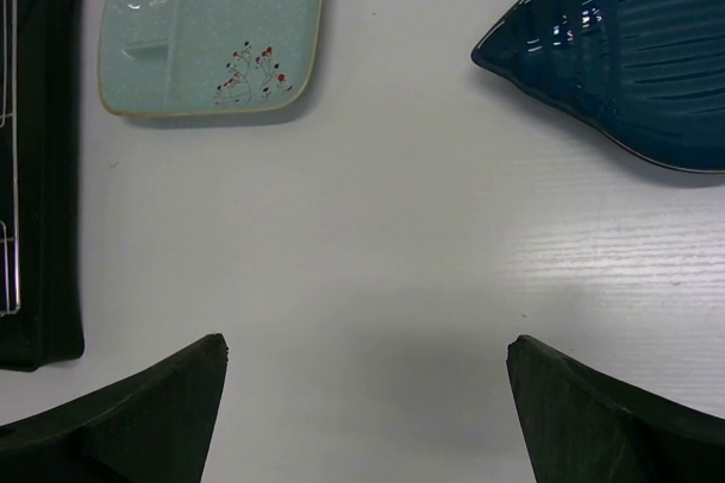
I need to know which of the dark blue leaf-shaped dish at [645, 62] and the pale mint-green plate at [185, 50] is closer to the gripper fingertips.
The dark blue leaf-shaped dish.
